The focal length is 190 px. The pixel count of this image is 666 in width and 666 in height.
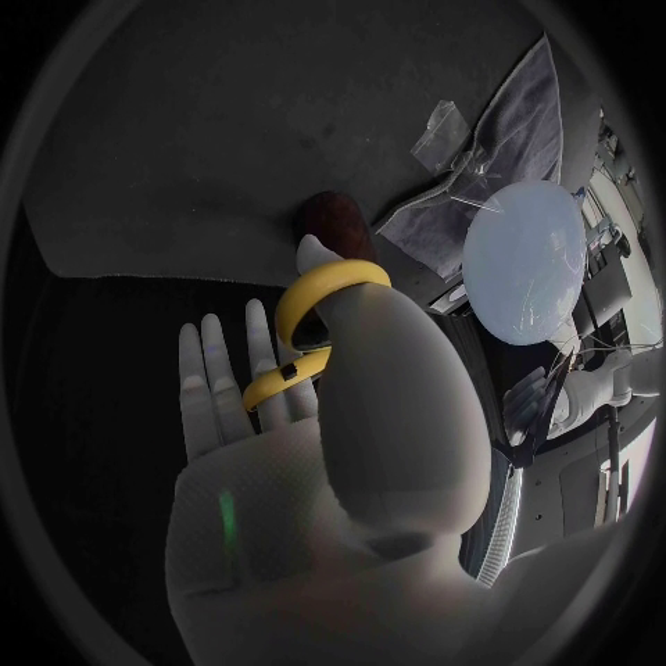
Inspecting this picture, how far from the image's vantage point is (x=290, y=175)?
0.149m

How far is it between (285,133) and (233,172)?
0.053 metres

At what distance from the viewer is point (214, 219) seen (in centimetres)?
15.8

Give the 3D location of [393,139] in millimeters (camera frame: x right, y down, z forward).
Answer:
(61, -146, 136)

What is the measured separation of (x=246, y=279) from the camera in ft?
0.812

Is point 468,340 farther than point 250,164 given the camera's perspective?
Yes

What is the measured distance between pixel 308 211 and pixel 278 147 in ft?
0.187

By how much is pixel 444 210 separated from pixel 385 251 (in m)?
0.105

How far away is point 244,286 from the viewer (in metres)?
0.256

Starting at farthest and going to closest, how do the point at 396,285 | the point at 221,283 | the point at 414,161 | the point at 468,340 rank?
the point at 468,340
the point at 396,285
the point at 221,283
the point at 414,161

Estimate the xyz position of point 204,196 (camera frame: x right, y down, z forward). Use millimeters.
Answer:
(-117, -101, 135)

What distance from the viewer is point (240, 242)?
19.3 centimetres

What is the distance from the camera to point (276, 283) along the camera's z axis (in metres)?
0.276

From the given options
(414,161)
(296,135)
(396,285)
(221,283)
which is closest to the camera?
(296,135)

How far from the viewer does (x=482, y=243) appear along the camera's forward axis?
0.592 feet

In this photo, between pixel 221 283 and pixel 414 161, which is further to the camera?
pixel 221 283

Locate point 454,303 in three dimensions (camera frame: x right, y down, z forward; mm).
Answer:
(430, -77, 553)

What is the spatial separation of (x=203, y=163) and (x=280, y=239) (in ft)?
0.366

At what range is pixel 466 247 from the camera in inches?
8.44

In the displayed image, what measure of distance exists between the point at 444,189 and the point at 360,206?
104 mm

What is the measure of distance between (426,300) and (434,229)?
0.266 m

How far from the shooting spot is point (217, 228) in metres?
0.167

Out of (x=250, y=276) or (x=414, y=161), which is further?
(x=250, y=276)
